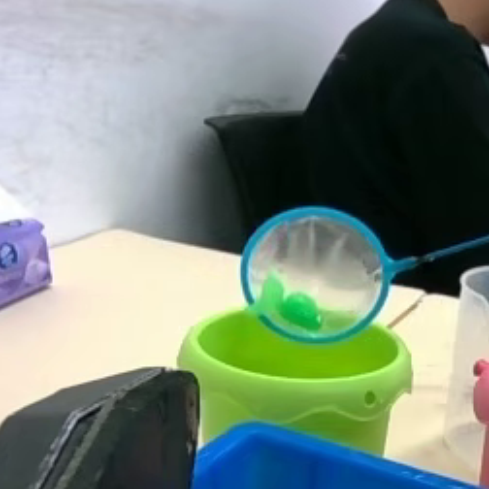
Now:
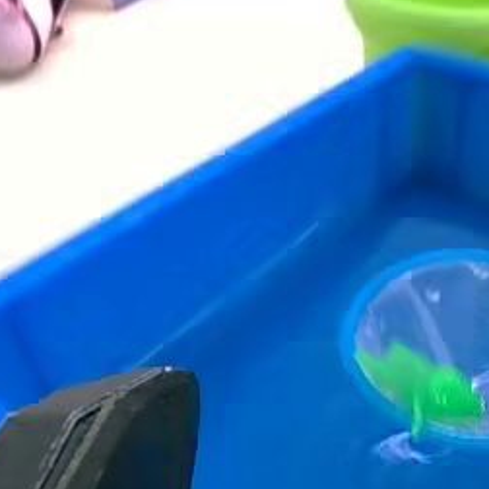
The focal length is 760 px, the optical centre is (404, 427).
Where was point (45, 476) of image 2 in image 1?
on the gripper
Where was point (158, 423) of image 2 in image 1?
on the gripper
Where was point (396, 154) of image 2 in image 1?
out of view
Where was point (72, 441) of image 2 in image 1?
on the gripper
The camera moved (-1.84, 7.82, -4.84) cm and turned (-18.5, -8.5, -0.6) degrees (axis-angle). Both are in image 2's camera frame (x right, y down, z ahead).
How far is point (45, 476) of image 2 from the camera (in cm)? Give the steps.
Match in image 1: it moves with the camera, so can't triangulate
Depth ≈ 6.3 cm
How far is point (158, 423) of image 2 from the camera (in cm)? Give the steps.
Match in image 1: it moves with the camera, so can't triangulate
Depth ≈ 7.9 cm
